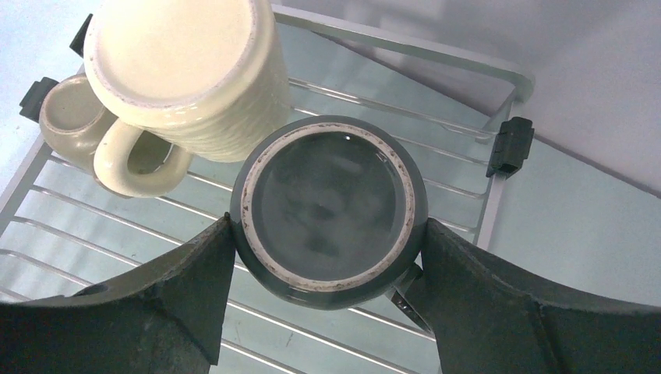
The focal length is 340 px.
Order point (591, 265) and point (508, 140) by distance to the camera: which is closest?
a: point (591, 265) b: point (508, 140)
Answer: b
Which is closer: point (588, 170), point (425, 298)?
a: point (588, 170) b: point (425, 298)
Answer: b
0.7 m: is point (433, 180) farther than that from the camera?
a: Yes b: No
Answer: b
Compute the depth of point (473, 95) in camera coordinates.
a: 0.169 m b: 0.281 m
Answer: b
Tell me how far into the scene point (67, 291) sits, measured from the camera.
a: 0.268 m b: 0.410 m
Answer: a
